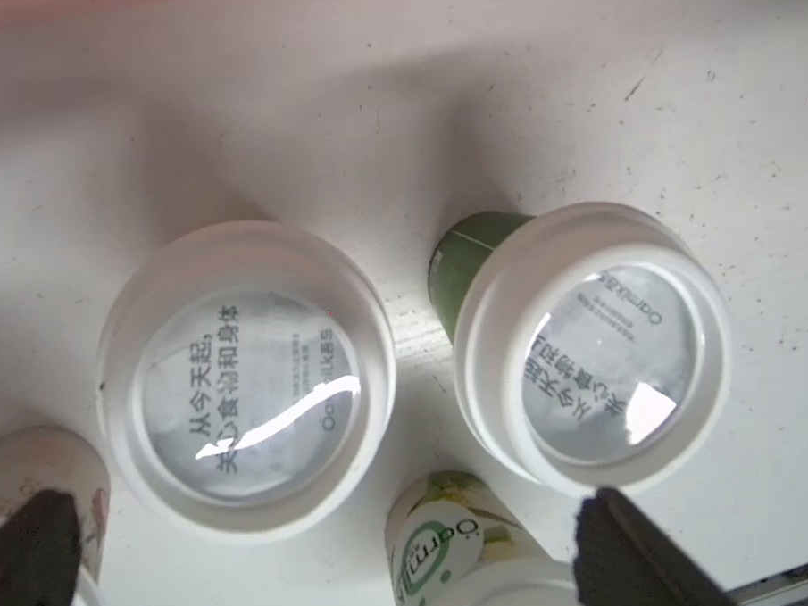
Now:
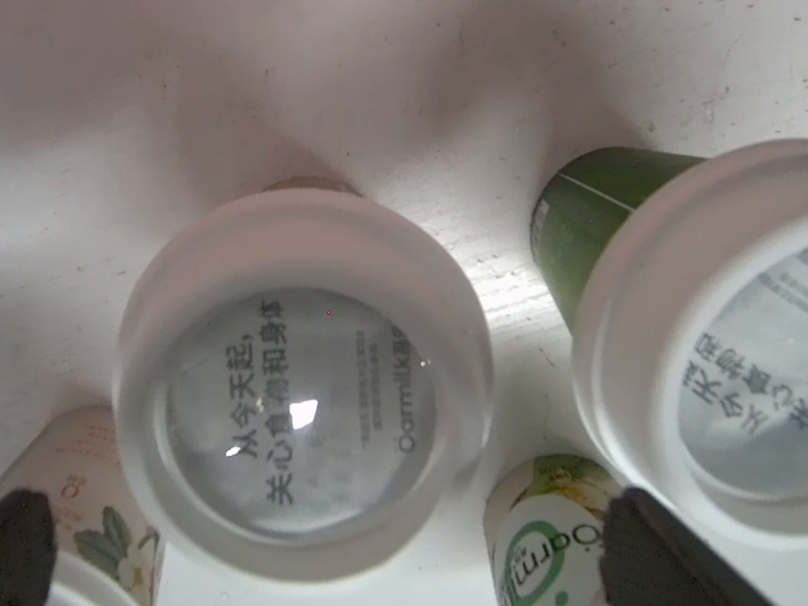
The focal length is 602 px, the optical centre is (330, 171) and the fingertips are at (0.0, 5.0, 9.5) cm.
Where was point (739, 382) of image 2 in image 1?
[571, 380]
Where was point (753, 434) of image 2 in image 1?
[581, 419]
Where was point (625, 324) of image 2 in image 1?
[485, 329]
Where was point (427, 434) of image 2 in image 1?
[344, 415]
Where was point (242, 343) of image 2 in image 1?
[203, 341]
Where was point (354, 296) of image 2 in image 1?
[297, 301]
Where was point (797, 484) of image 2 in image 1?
[609, 454]
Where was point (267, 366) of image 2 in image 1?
[222, 361]
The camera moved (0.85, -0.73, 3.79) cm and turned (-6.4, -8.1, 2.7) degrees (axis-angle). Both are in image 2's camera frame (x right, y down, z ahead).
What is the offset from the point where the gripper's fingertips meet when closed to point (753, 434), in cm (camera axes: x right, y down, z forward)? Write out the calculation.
Same point in image 1: (581, 419)
Lens distortion: small
Without the rotation = (581, 419) rotated by (6.4, 8.1, -2.7) degrees = (686, 344)
Parallax in y = 344 - 434 = -90 px
Pixels from centre = 344 - 171 = 173 px
Depth = (focal length * move down - pixels from centre * move ahead) / parallax = (602 * (-0.73) - 173 * 3.79) / (-90) = (-439.46 - 655.67) / (-90) = -1095.13 / (-90) = 12.2 cm
Right of the camera ~ 8.6 cm
Down from the camera ~ 5.0 cm
From the fingertips = (right, down, depth) - fingertips = (8.6, 5.0, 12.2) - (0.0, 5.0, 9.5) = (8.6, 0.0, 2.7) cm
Between the fingers? no
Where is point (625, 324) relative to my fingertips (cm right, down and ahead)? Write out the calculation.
Same point in image 1: (485, 329)
Lens distortion: small
Without the rotation = (485, 329) rotated by (6.4, 8.1, -2.7) degrees = (581, 255)
Parallax in y = 255 - 324 = -69 px
Pixels from centre = 255 - 171 = 84 px
Depth = (focal length * move down - pixels from centre * move ahead) / parallax = (602 * (-0.73) - 84 * 3.79) / (-69) = (-439.46 - 318.36) / (-69) = -757.82 / (-69) = 11.0 cm
Right of the camera ~ 5.4 cm
Down from the camera ~ 2.6 cm
From the fingertips = (right, down, depth) - fingertips = (5.4, 2.6, 11.0) - (0.0, 5.0, 9.5) = (5.4, -2.4, 1.5) cm
Between the fingers? no
